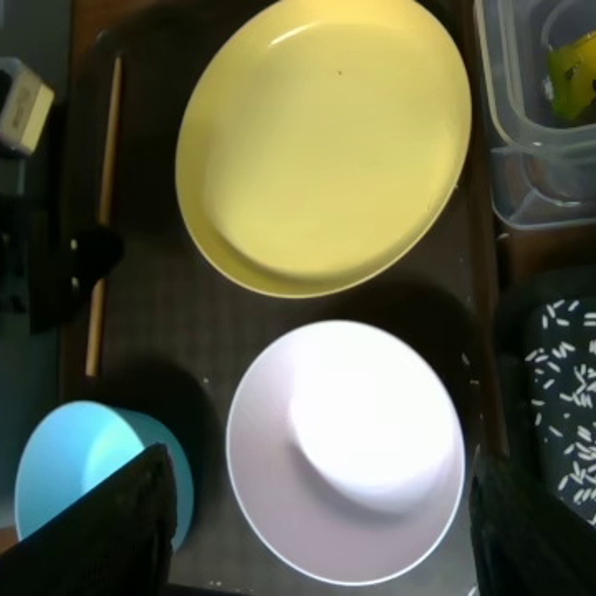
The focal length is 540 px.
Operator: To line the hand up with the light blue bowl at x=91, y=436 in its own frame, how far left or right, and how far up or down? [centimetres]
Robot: left 15 centimeters / down 16 centimeters
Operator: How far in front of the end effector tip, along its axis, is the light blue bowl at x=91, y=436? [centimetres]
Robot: 21 centimeters
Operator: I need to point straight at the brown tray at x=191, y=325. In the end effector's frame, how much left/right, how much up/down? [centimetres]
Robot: left 8 centimeters / down 9 centimeters
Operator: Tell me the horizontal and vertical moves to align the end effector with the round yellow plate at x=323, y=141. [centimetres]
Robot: right 0 centimeters / up 2 centimeters
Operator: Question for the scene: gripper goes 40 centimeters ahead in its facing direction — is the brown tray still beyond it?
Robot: no
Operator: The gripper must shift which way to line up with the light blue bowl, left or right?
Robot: left
